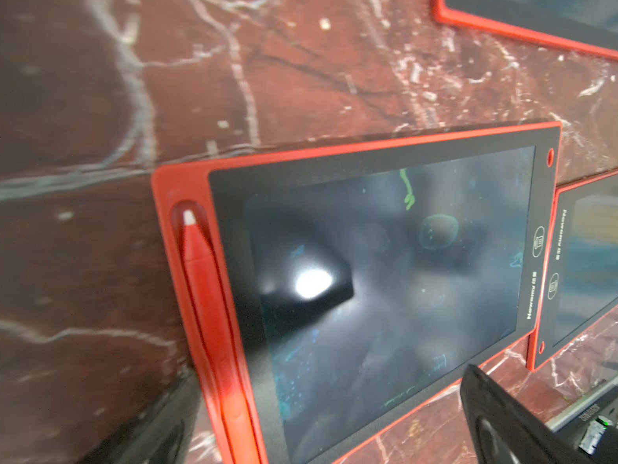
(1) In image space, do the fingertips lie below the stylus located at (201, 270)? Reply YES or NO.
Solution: YES.
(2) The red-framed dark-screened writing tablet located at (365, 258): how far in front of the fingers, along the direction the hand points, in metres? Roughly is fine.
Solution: 0.04
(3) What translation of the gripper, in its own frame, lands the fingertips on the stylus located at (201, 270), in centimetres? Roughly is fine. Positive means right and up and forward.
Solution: [-4, 4, 1]
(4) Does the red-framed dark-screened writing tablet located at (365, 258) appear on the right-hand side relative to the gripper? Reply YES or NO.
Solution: YES.
